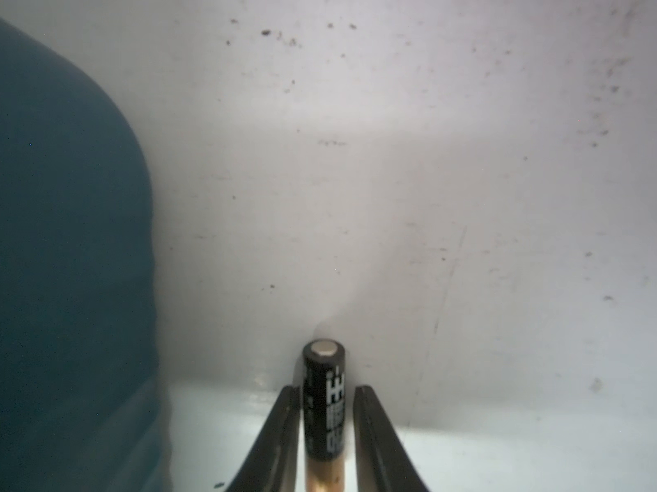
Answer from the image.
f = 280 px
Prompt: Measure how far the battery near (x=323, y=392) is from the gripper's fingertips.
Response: 0.5 inches

